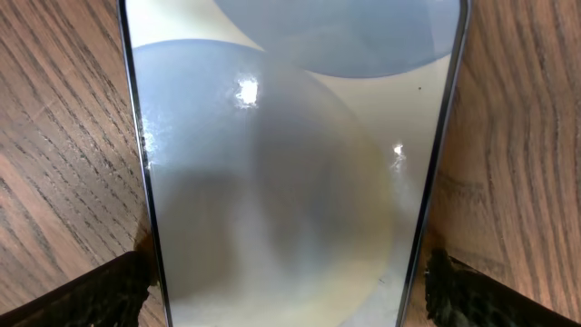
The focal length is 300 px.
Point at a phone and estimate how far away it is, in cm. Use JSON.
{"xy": [291, 91], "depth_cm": 7.2}
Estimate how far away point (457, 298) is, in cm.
8.2
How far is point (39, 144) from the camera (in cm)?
8.4
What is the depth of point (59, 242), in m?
0.095
